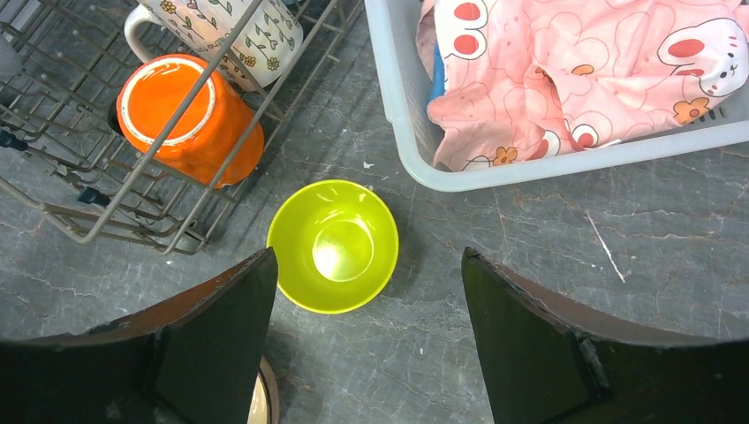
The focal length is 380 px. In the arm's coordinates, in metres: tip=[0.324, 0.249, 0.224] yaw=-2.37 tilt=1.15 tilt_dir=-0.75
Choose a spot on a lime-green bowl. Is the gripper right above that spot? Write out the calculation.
Lime-green bowl: pixel (332, 245)
Going straight down, the gripper lands at: (400, 289)
Error right in the image: about -0.063 m
Error up in the image: about 0.042 m
Image right, in the arm's axes = (cos(yaw), sin(yaw)) = (cos(-2.37), sin(-2.37)) = (-0.717, -0.697)
Image up, in the arm's axes = (-sin(yaw), cos(yaw)) = (0.697, -0.717)
Move = error right * image right + error up * image up = -0.063 * (-0.717, -0.697) + 0.042 * (0.697, -0.717) = (0.074, 0.014) m
New position = tip + move = (0.324, 0.249) + (0.074, 0.014) = (0.398, 0.263) m
Length of the move = sqrt(0.074^2 + 0.014^2) = 0.075 m
Lined up (within 0.02 m)? 0.075 >= 0.02, so no
